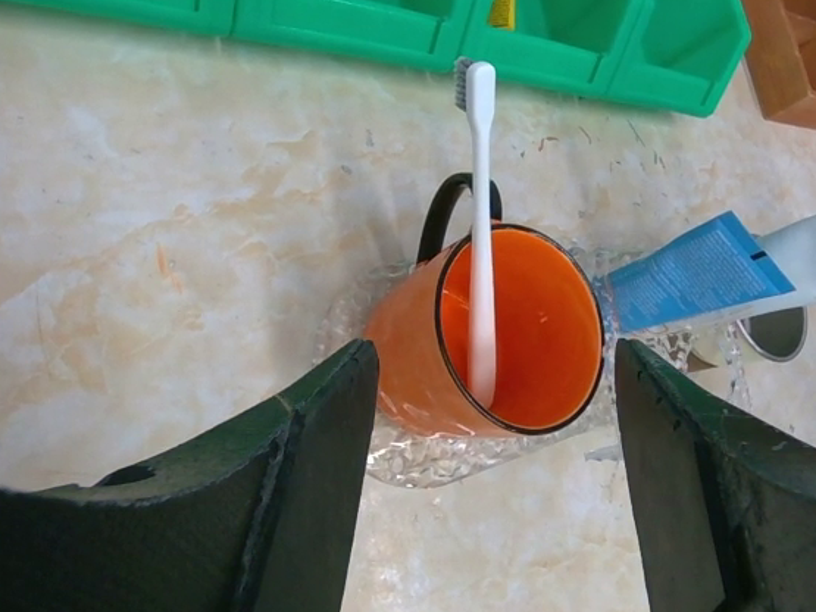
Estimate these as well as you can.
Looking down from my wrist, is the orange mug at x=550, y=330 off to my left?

No

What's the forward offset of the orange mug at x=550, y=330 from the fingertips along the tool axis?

The along-axis distance from the fingertips to the orange mug at x=550, y=330 works out to 95 millimetres.

